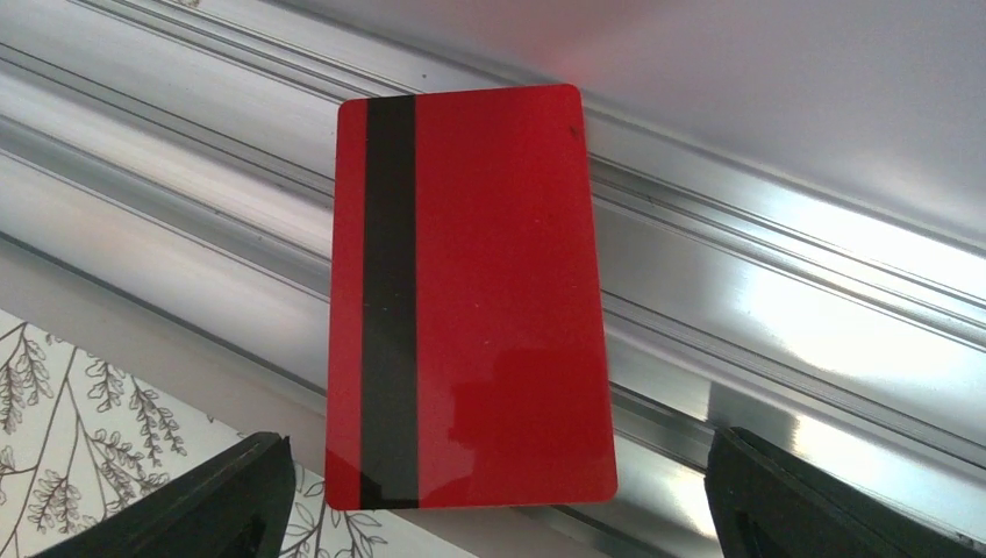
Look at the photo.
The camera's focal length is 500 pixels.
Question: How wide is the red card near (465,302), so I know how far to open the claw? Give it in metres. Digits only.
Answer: 0.053

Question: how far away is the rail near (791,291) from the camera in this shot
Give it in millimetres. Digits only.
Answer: 115

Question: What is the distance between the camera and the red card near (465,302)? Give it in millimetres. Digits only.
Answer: 98

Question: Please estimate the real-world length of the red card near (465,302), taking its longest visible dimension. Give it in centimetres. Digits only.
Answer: 8.4

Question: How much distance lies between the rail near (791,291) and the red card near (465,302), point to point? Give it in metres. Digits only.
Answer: 0.076

